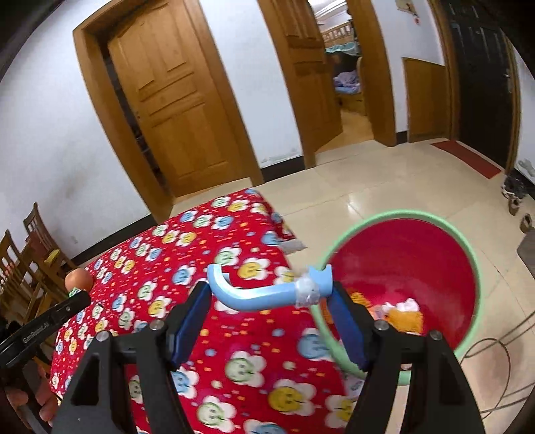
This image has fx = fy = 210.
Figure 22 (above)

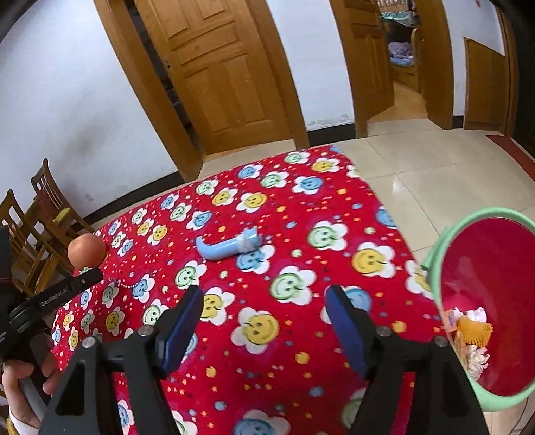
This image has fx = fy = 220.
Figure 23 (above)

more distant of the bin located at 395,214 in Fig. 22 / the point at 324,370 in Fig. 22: the bin located at 395,214 in Fig. 22
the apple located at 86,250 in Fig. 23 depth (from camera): 26.2 cm
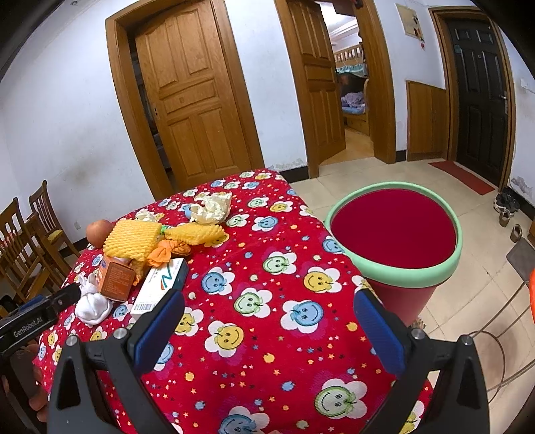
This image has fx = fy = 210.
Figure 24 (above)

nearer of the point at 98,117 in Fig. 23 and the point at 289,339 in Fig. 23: the point at 289,339 in Fig. 23
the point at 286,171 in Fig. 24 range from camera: 163.9 cm
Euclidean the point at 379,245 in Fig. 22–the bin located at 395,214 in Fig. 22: 6.2 cm
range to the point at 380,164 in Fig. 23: 113.6 cm
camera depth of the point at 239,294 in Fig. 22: 10.5 cm
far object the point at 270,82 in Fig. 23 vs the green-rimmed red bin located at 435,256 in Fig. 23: the point at 270,82 in Fig. 23
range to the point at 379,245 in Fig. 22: 30.5 cm
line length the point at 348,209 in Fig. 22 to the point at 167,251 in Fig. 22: 102.9 cm
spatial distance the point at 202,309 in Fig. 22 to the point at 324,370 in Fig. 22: 12.7 cm
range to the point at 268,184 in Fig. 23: 28.8 cm
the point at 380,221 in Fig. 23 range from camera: 19.2 cm
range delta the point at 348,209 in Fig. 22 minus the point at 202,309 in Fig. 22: 102.5 cm
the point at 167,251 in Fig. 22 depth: 33.5 cm
